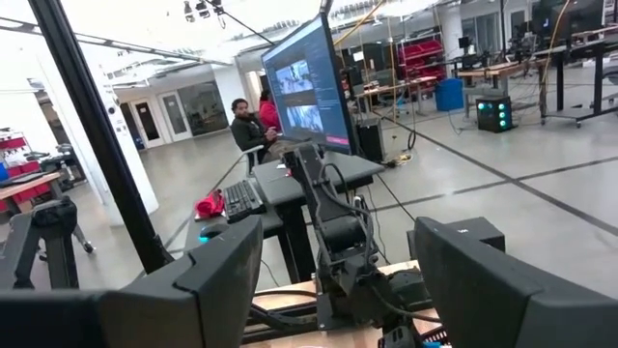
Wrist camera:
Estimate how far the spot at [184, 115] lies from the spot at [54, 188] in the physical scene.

My estimate is 2.41m.

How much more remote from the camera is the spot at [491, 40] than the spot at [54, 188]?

The gap is 2.01m.

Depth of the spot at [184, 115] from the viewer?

That's 5.31m.

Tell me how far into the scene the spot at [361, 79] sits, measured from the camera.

5.45m.

